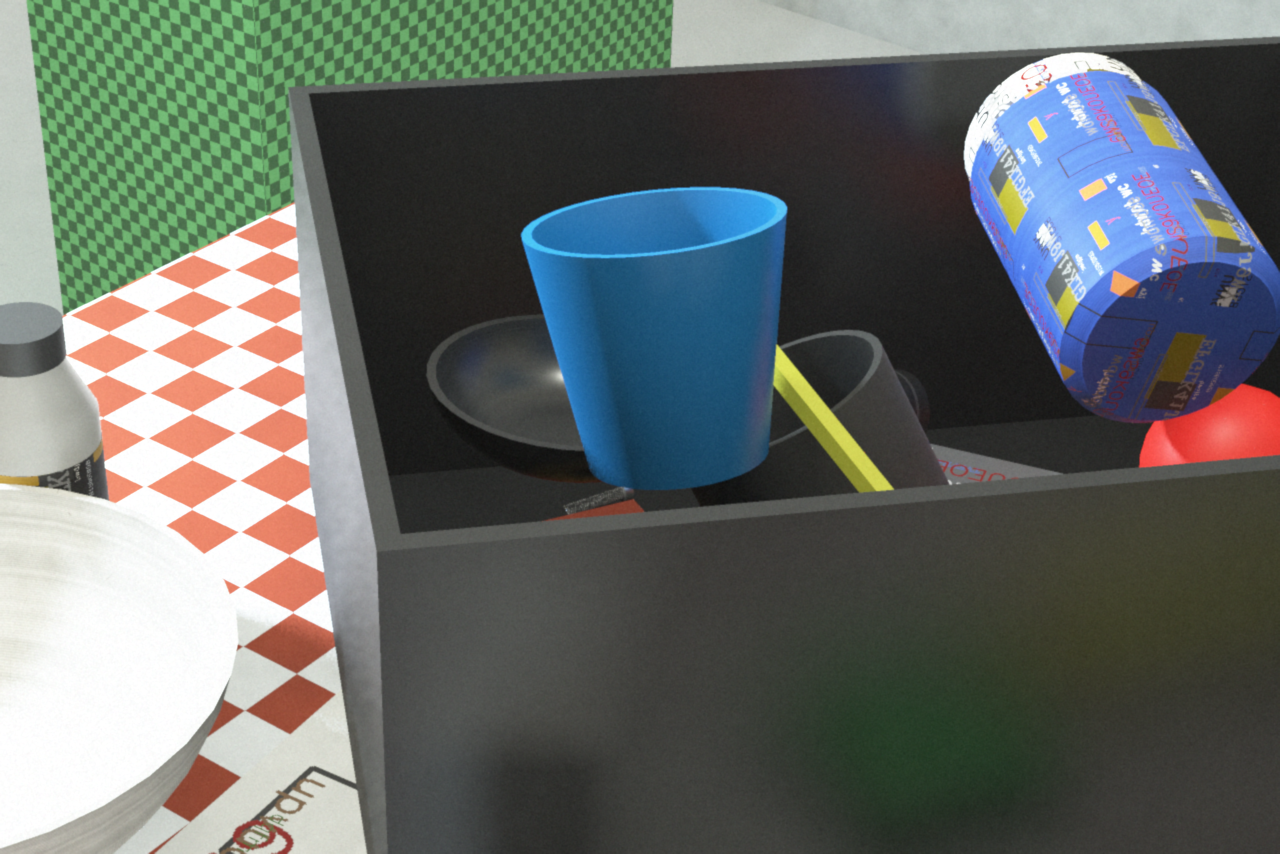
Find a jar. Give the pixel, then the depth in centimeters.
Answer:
[1120,240], 73.3 centimeters

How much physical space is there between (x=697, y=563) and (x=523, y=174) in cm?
29.4

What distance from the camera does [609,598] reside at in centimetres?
57.9

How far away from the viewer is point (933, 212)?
0.882 meters

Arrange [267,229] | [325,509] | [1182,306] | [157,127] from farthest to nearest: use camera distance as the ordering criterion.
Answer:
[157,127] → [267,229] → [325,509] → [1182,306]

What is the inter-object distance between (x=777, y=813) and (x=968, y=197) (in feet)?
1.096

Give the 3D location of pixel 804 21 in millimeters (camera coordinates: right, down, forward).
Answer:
(272, -671, 3666)

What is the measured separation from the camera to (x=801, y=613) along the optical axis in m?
0.595

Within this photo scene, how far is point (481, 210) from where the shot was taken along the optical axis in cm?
84.0

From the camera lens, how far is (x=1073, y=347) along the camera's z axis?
74.3cm

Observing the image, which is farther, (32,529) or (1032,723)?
(32,529)

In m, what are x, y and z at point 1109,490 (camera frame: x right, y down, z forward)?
(0.126, 0.017, 0.595)

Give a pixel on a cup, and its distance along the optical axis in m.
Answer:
[665,329], 0.632 m

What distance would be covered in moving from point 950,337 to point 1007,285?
0.103ft

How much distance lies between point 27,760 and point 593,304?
0.261 metres

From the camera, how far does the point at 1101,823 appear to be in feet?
2.168

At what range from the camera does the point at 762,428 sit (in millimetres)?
666

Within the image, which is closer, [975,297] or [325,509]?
[325,509]

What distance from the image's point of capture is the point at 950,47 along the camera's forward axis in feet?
11.557
